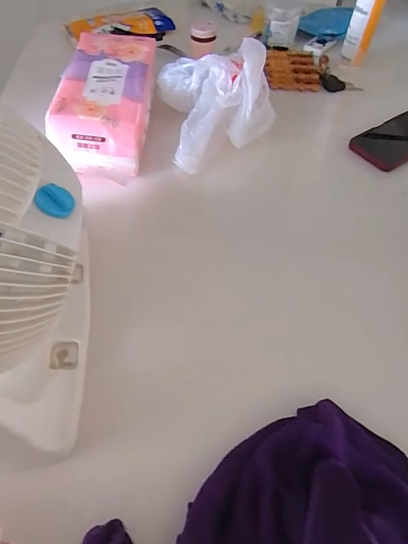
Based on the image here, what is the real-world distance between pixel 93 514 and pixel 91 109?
1.545ft

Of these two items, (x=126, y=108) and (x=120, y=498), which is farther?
(x=126, y=108)

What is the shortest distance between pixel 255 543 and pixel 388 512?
0.341 feet

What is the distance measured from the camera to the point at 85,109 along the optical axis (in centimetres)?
50.9

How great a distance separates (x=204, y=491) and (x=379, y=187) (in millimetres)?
467

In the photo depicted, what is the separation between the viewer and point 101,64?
571 mm

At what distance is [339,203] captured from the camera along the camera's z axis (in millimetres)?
591

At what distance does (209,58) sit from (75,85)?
0.203 metres

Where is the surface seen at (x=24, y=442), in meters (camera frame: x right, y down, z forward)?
(-0.140, 0.131, 0.301)

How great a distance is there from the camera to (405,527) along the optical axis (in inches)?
12.41

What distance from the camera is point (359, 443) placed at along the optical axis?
34.7 centimetres

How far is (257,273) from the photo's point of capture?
0.624 meters

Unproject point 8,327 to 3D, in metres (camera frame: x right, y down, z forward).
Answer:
(-0.145, 0.040, 0.278)

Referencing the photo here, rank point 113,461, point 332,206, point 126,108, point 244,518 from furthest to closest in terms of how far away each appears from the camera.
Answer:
point 332,206 → point 126,108 → point 113,461 → point 244,518

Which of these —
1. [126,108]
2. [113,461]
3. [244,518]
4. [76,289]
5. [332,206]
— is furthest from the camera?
[332,206]

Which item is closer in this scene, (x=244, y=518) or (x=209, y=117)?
(x=244, y=518)

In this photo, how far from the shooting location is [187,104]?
589mm

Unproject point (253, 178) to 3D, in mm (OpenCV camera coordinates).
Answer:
(78, -152, 605)

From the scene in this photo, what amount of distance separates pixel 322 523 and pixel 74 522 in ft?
0.632

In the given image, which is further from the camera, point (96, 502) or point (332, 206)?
point (332, 206)

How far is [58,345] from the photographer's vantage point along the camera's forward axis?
1.288ft

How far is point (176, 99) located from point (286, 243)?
0.290 metres

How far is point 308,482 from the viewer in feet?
1.057
